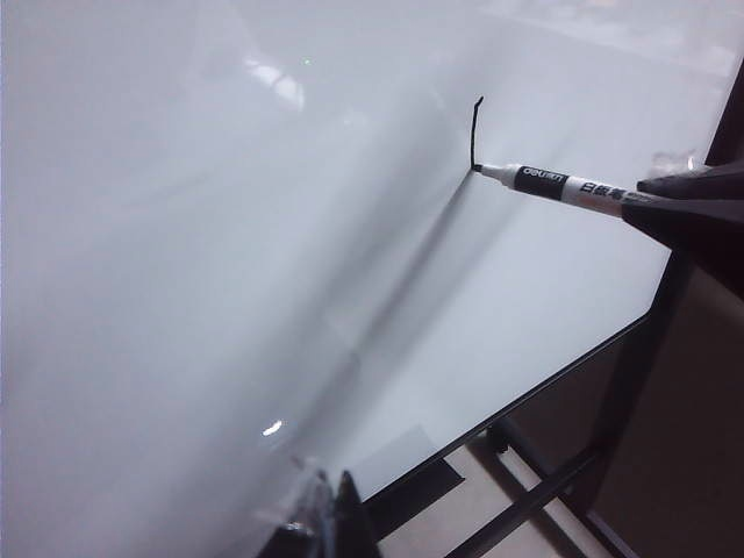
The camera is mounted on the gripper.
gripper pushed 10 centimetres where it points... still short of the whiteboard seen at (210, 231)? Yes.
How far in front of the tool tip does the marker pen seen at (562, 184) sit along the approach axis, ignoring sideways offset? About 21.1 centimetres.
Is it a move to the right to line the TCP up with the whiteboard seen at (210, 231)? No.
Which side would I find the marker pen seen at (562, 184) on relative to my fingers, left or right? Right.
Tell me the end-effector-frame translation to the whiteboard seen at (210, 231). 7.2 centimetres to the left, 2.0 centimetres down and 16.1 centimetres forward.
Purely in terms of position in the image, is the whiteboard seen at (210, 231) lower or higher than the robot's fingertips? Higher.
